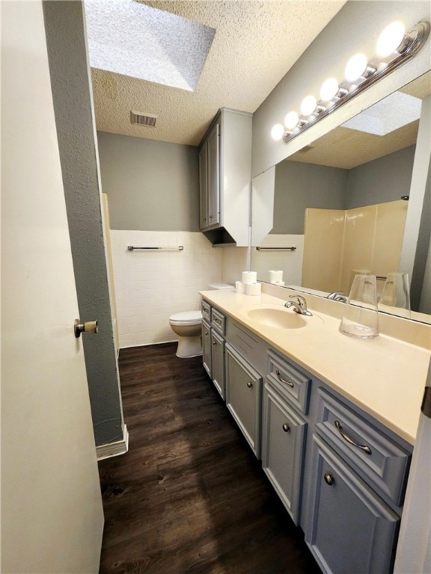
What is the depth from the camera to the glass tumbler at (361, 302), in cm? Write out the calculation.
Edges: (359, 274), (359, 338)
Real span across the view ≈ 30.9 cm
Span in pixels = 338 - 274 = 64 px
Focal length ≈ 220 px
Distance from the camera = focal length × real span / span in pixels = 220 × 30.9 / 64 = 106.2 cm
